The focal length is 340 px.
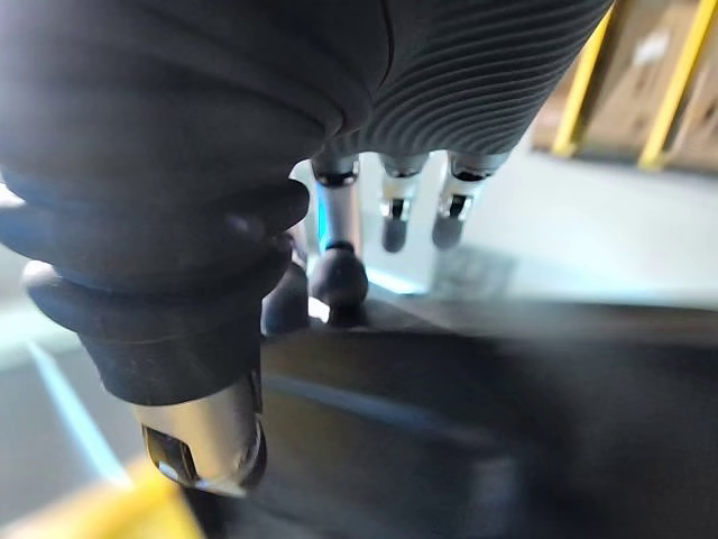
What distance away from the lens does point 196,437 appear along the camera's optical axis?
3.30 inches

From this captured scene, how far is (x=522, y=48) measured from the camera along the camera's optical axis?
63 millimetres

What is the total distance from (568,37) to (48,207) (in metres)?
0.090

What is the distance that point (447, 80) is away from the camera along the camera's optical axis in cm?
6.9

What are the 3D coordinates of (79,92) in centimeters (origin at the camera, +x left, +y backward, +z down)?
(3.0, -3.8, -2.2)

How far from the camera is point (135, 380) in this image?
7.1cm

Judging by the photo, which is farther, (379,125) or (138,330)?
(379,125)

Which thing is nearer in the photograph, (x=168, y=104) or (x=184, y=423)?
(x=168, y=104)

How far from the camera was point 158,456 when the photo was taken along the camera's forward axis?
86 millimetres

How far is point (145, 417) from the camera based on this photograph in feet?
0.259

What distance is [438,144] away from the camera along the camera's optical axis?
0.320 feet

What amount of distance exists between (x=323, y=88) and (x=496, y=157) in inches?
3.08

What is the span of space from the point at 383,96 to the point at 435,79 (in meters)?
0.012

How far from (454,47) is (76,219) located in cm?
6.8

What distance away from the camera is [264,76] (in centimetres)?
4.5

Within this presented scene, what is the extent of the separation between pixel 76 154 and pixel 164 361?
4.2 centimetres

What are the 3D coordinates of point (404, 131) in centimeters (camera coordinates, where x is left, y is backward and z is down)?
(-1.5, -9.1, -4.0)

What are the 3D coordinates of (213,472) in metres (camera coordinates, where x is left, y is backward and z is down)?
(0.036, -0.091, 0.050)

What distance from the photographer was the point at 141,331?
5.9cm

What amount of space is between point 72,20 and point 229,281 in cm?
4.2
